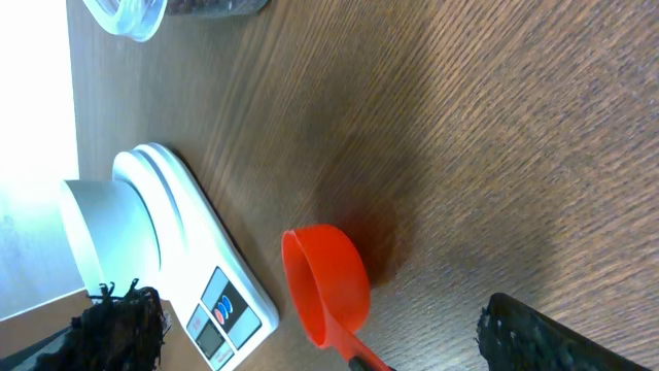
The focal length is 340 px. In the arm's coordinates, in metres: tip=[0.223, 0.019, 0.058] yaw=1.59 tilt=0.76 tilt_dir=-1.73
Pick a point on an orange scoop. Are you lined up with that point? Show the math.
Orange scoop: pixel (323, 267)
Where the gripper would land if it went straight down: (437, 232)
Error right in the image ≈ -0.036 m
Error up in the image ≈ -0.018 m
Image right, in the arm's axes = (cos(yaw), sin(yaw)) = (cos(1.59), sin(1.59)) = (-0.019, 1.000)
Image up, in the arm's axes = (-sin(yaw), cos(yaw)) = (-1.000, -0.019)
Move = error right · image right + error up · image up = -0.036 · (-0.019, 1.000) + (-0.018) · (-1.000, -0.019) = (0.019, -0.036) m
New position = tip + move = (0.223, 0.019) + (0.019, -0.036) = (0.242, -0.017) m
Length of the move = √(0.019² + (-0.036)²) = 0.041 m
Lined up (within 0.02 m)? 0.041 ≥ 0.02, so no
